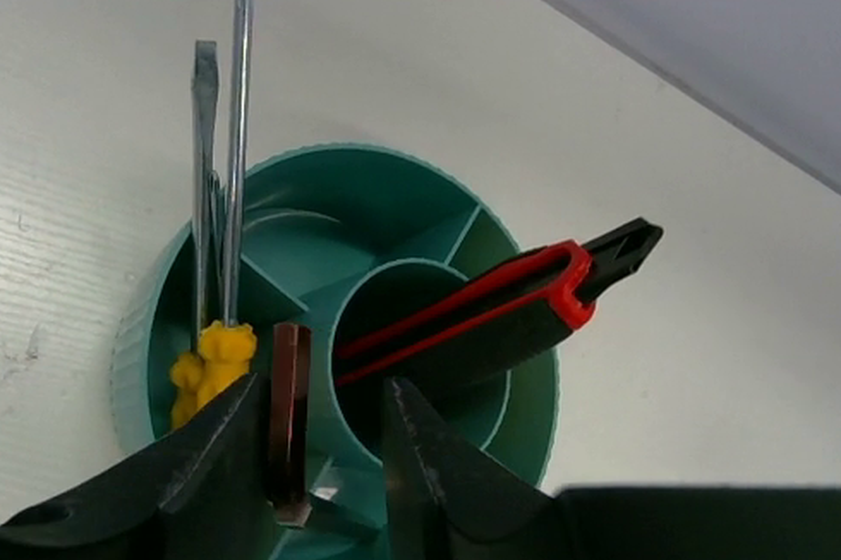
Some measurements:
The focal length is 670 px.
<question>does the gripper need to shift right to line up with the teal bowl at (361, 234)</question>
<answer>yep</answer>
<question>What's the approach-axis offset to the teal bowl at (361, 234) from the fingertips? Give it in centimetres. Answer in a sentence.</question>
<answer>Only counting the approach direction, the teal bowl at (361, 234) is forward of the fingertip plane by 13.0 centimetres.</answer>
